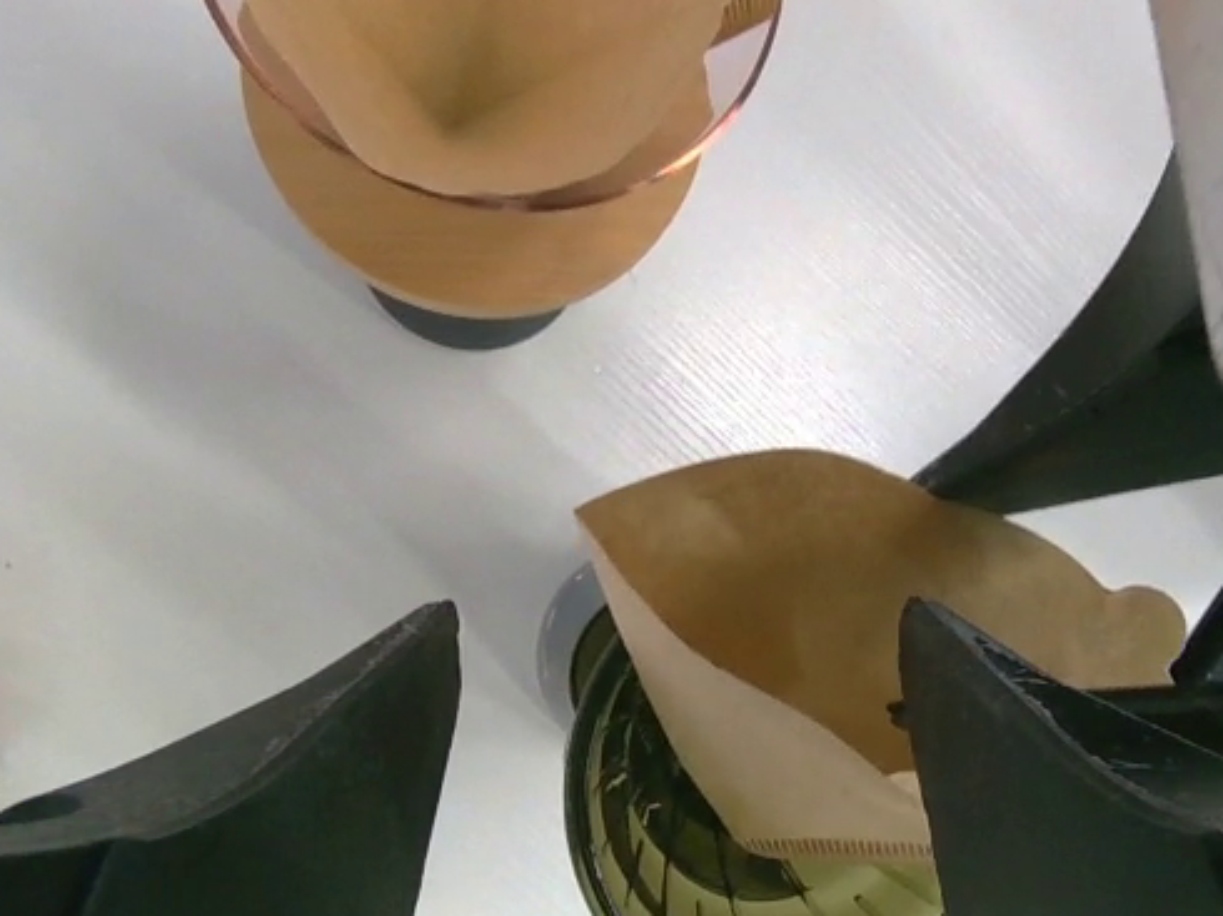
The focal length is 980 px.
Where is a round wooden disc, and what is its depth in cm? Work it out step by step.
Location: (445, 255)
Endpoints: (276, 180), (643, 254)
Apparent size = √((643 - 276)² + (254 - 180)²) = 374 px
Real size ≈ 9.6 cm
Depth = focal length × real size / apparent size = 980 × 9.6 / 374 = 25.2 cm
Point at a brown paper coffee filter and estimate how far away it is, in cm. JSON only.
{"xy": [762, 572], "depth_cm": 18.6}
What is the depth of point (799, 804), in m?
0.183
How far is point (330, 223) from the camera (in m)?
0.249
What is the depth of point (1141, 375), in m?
0.138
